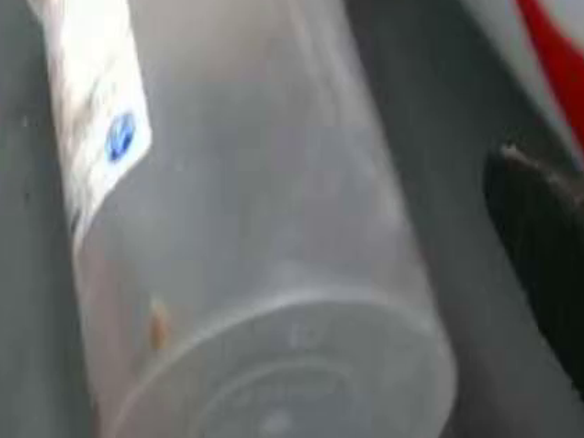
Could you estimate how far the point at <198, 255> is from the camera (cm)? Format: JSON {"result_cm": 9.8}
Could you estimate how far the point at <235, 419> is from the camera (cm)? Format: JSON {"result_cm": 10.6}
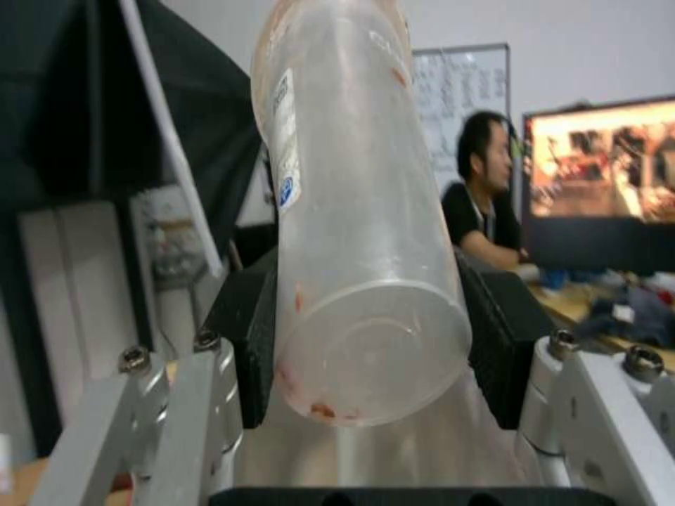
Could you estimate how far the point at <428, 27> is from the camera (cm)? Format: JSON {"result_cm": 232.6}
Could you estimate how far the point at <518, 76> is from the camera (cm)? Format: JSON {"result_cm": 238.1}
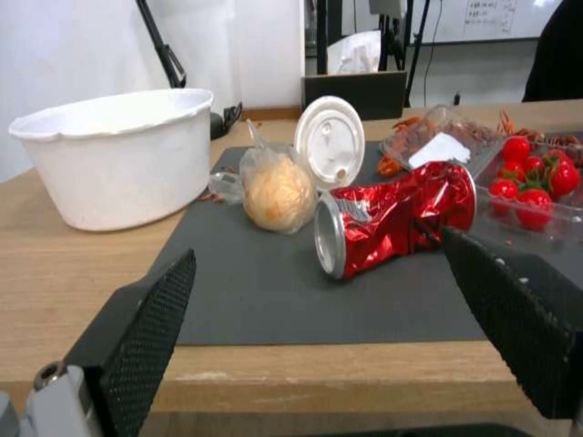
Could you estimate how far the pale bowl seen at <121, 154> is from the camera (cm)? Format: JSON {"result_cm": 29.9}
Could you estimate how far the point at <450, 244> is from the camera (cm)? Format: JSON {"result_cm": 11.2}
